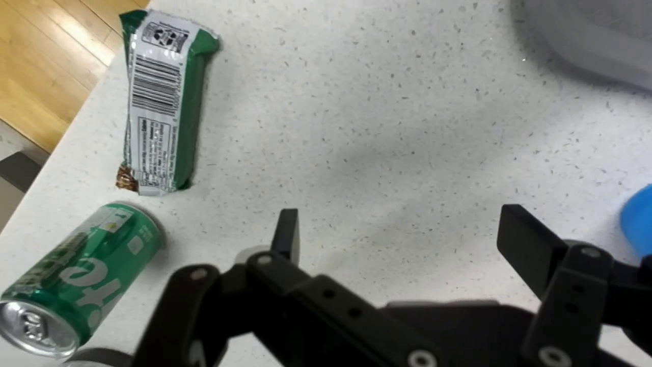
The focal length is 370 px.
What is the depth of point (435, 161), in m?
0.251
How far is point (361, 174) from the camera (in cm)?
26.2
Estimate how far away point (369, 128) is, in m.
0.244
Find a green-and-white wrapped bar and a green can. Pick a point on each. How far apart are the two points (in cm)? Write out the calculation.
Green-and-white wrapped bar: at (158, 106), depth ≈ 22.5 cm
Green can: at (86, 281), depth ≈ 23.7 cm
Gap in the image plane ≈ 12.0 cm
Depth gap = 23.7 - 22.5 = 1.2 cm
Distance = √(gap in the image plane² + depth gap²) = √(12.0² + 1.2²) = 12.1 cm
